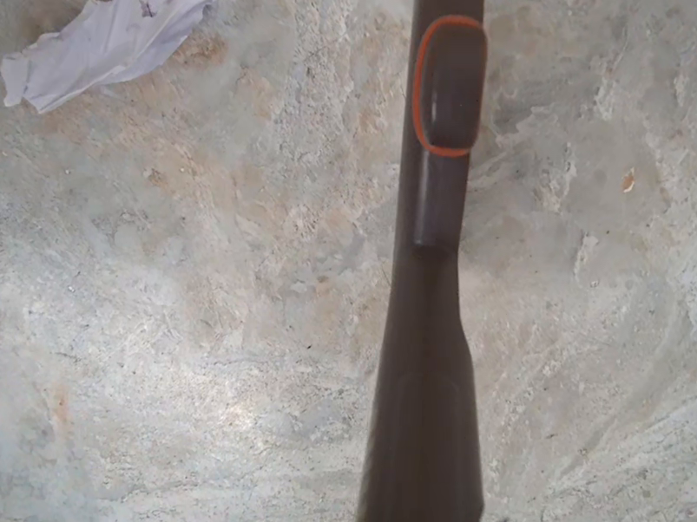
In this image, which is closer: the point at <220, 503> or the point at <14, 8>? The point at <14, 8>.
In this image, which is closer: the point at <303, 430> or the point at <196, 86>? The point at <196, 86>.
Give me the range from the camera to the point at <264, 420>. Roughly is fine. Roughly 32 centimeters.
I'm wondering how far the point at <303, 430> is from the point at <559, 139>. Roughly is fine. Roughly 20 centimeters.
How distant is the point at <264, 420> from the point at <14, 8>? Roughly is fine. Roughly 22 centimeters.
need distance the point at <522, 199> to the point at <220, 503>
Roughly is fine. Roughly 22 centimeters.
